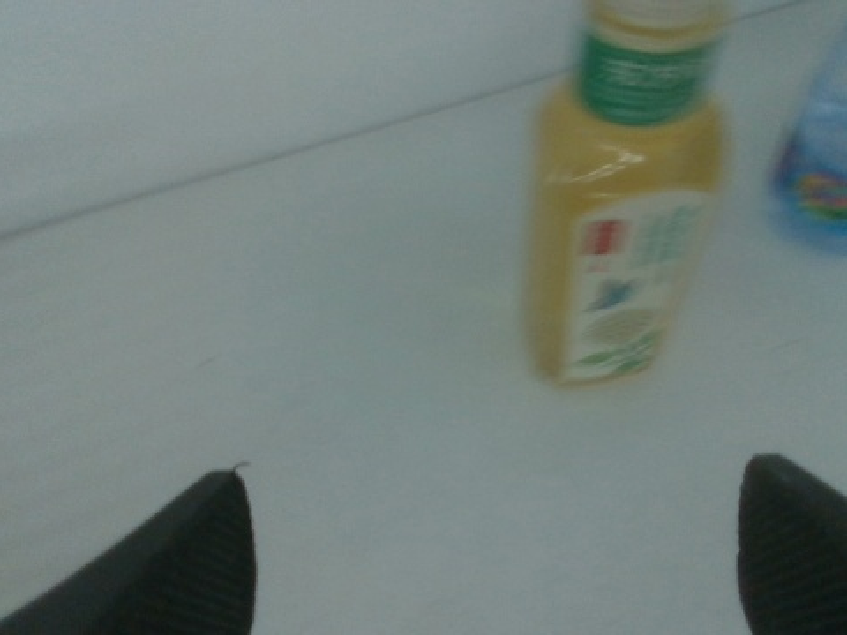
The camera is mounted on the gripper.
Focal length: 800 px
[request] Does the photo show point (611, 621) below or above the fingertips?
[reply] below
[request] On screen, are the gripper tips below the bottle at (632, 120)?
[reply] yep
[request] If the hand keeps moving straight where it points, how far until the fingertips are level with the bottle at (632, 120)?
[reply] ~13.9cm
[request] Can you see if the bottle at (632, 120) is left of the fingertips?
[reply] nope
